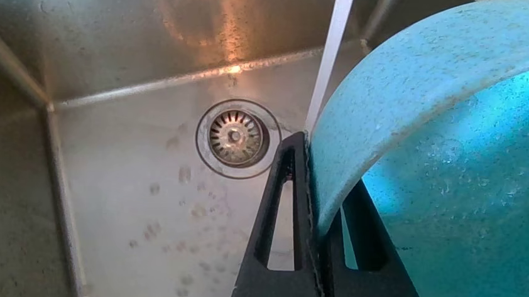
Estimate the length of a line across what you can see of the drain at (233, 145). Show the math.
True span ≈ 11.2 cm
Opposite edges: (221, 174), (252, 101)
Span in pixels = √((252 - 221)² + (174 - 101)²) = 79 px
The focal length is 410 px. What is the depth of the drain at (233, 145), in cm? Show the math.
Distance from the camera = focal length · true span / span in pixels = 410 · 11.2 / 79 = 58.1 cm
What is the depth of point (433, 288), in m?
0.176
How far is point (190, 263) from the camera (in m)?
0.501
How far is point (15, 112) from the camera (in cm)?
44.6
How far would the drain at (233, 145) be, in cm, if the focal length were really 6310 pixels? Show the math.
Distance from the camera = focal length · true span / span in pixels = 6310 · 11.2 / 79 = 894.6 cm
